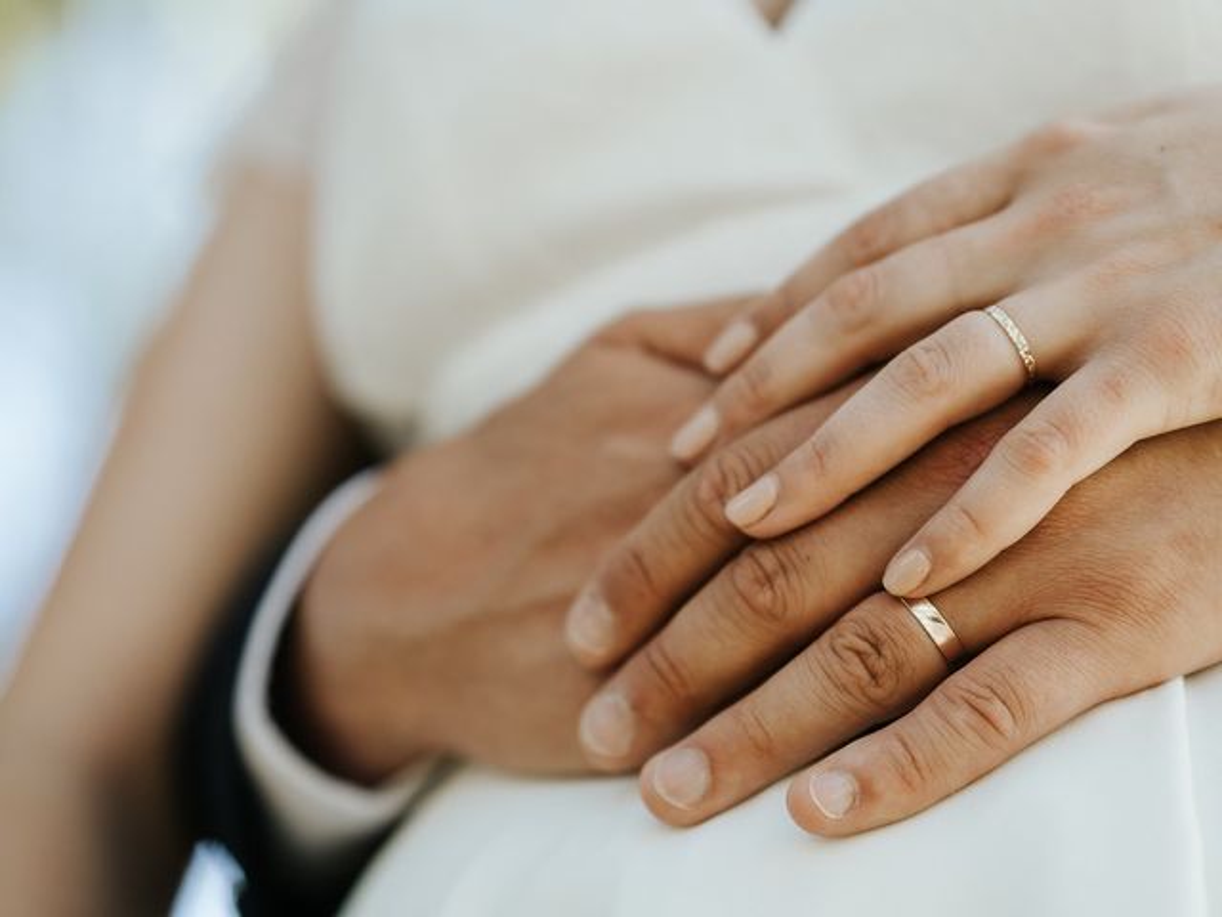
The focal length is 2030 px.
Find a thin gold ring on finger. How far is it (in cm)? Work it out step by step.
Location: (1014, 339)
Endpoints: (993, 306), (1033, 381)
Apparent size = √((1033 − 993)² + (381 − 306)²) = 85 px
True size ≈ 1.8 cm
Depth = focal length × true size ÷ apparent size = 2030 × 1.8 ÷ 85 = 43.0 cm
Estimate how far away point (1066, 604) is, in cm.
41.2
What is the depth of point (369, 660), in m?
0.52
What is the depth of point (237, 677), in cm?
54.7
